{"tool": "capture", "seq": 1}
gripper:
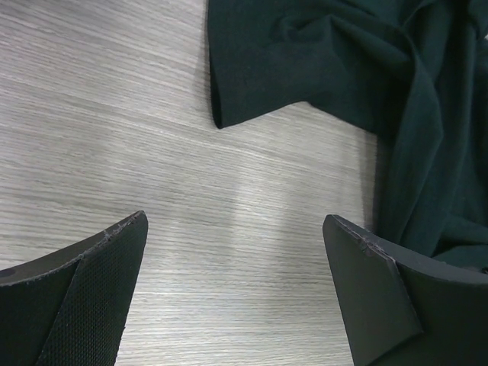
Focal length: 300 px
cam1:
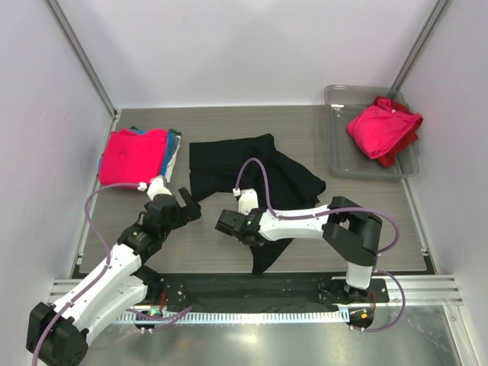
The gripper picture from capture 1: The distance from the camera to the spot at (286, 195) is 26.6 cm.
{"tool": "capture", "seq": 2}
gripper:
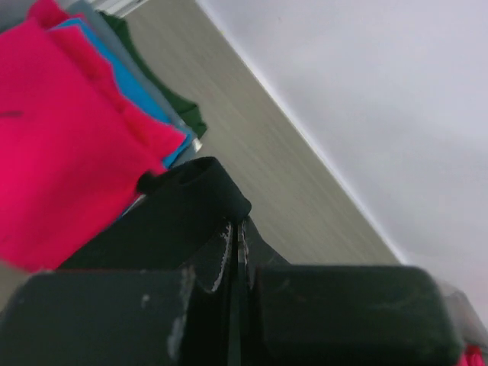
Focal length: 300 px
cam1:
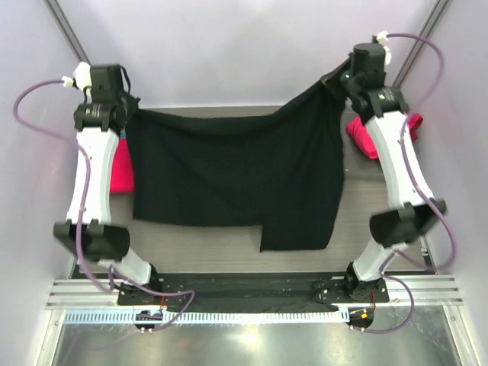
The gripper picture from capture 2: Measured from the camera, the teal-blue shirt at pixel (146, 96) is 40.6 cm away.
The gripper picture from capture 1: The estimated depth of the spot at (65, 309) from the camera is 7.9 cm.
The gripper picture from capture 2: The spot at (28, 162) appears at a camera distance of 29.6 cm.
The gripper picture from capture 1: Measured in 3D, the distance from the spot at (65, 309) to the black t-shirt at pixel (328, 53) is 28.6 cm.
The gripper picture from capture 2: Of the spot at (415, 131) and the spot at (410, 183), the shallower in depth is the spot at (415, 131).
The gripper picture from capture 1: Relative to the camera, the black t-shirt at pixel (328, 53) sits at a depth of 28.2 cm.
